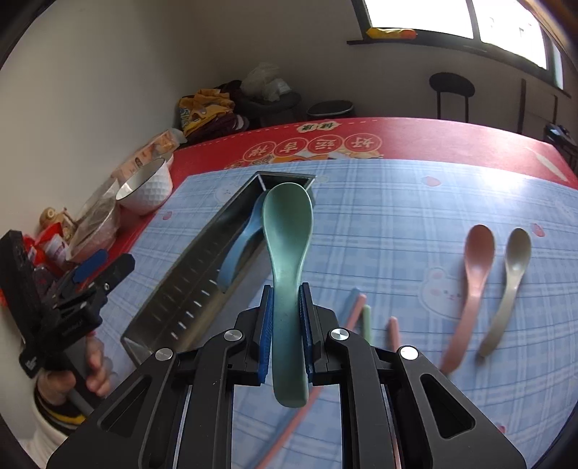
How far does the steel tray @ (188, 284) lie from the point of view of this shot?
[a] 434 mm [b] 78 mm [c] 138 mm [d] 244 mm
d
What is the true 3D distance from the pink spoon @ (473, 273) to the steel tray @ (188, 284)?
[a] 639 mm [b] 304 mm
b
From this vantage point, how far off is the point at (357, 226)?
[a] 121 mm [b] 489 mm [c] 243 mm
c
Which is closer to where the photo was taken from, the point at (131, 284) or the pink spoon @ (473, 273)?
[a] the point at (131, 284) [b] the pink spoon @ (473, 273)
b
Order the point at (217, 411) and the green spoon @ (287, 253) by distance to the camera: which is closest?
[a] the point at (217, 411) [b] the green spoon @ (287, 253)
a
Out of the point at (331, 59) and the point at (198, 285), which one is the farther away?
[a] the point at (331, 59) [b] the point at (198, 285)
a
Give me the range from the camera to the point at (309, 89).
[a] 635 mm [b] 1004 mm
b
